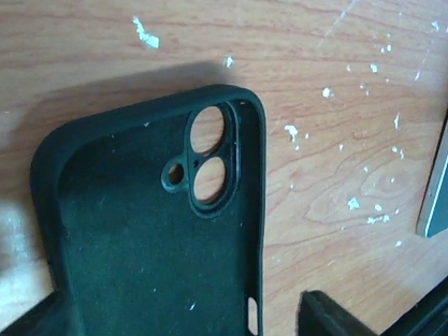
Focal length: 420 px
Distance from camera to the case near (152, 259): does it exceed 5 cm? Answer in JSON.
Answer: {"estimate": true}
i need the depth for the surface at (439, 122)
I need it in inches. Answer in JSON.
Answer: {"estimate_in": 11.6}
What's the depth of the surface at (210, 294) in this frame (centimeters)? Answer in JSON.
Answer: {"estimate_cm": 15.5}
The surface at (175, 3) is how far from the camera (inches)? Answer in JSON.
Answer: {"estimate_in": 4.5}
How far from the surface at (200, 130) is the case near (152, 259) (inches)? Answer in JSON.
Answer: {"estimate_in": 1.7}
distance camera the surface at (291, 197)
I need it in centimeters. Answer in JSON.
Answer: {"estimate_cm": 18.6}
